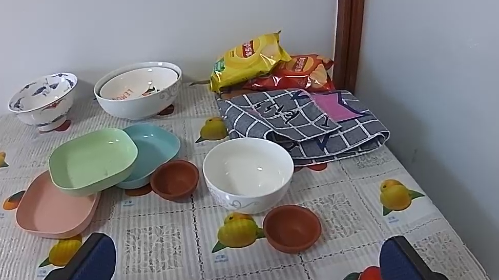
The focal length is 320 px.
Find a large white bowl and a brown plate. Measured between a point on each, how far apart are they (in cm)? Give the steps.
Large white bowl: pixel (32, 100), depth: about 63.6 cm
Brown plate: pixel (291, 227), depth: about 39.0 cm
Gap in the image plane: about 62.3 cm
Depth gap = 63.6 - 39.0 = 24.6 cm
Total distance = sqrt(gap in the image plane^2 + depth gap^2) = sqrt(62.3^2 + 24.6^2) = 67.0 cm
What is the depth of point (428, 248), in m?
0.361
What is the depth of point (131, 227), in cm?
41.2
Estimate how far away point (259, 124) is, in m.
0.489
